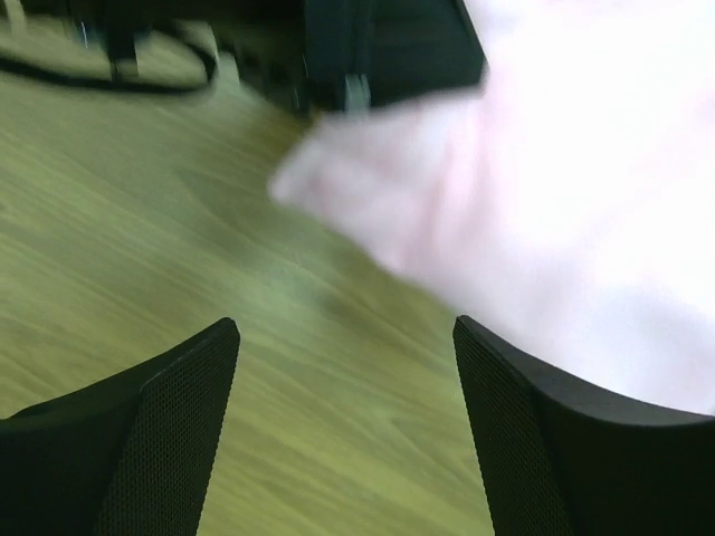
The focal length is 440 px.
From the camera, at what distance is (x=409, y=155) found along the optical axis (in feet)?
0.708

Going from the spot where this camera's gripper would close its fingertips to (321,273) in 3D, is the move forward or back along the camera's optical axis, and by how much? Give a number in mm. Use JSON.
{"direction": "forward", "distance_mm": 81}

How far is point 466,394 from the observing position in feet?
0.454

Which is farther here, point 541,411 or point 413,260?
point 413,260

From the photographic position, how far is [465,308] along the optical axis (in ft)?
0.744

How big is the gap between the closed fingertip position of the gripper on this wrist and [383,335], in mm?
87

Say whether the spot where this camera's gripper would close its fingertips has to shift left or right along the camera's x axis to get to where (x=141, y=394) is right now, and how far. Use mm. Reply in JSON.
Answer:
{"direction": "left", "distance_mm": 38}

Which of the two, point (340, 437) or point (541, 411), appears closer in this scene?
point (541, 411)

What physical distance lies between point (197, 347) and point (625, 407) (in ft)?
0.320

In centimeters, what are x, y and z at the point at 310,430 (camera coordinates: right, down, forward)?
(-2.8, 8.9, 24.6)

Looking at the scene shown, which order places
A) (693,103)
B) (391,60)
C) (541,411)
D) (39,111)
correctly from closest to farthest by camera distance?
(541,411) < (391,60) < (693,103) < (39,111)

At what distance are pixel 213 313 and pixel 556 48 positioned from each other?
0.697 feet

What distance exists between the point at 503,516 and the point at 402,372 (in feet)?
0.433

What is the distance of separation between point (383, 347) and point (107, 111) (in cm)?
18.8

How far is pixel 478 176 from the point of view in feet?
0.704

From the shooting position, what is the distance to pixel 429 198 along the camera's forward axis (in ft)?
0.718

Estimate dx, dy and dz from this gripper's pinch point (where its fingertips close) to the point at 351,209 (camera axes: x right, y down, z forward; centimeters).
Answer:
(0.1, -5.0, 7.4)

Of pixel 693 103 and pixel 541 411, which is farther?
pixel 693 103

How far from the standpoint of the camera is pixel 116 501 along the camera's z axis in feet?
0.255

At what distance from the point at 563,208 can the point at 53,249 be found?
0.270 metres

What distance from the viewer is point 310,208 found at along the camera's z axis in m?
0.225

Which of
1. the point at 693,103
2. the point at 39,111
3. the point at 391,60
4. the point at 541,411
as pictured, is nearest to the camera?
the point at 541,411

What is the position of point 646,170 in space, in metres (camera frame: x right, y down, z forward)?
(0.134, -0.047, 0.204)

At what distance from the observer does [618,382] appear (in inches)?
8.80

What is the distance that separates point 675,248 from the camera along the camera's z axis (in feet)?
0.684

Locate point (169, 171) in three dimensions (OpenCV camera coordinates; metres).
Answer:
(-0.099, -0.052, 0.227)

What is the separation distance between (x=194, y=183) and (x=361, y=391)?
0.140 meters
